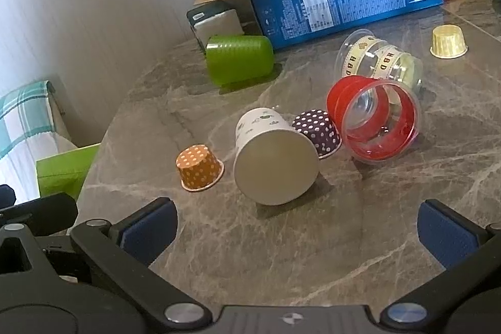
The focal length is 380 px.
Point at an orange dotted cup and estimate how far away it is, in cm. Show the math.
Pixel: (199, 168)
Edge pixels: (179, 173), (220, 161)
Span in the image = √((220 - 179)² + (173 - 161)²) = 43 px
Actual span ≈ 4.4 cm
Distance = focal length · actual span / span in the image = 380 · 4.4 / 43 = 38.9 cm
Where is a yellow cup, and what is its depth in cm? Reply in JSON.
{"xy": [447, 42], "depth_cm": 43.5}
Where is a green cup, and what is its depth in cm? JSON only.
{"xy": [238, 59], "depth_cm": 51.5}
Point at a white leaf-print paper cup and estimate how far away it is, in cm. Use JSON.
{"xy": [274, 159], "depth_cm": 30.4}
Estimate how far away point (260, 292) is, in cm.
25.3
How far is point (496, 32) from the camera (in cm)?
46.0
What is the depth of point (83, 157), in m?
0.559
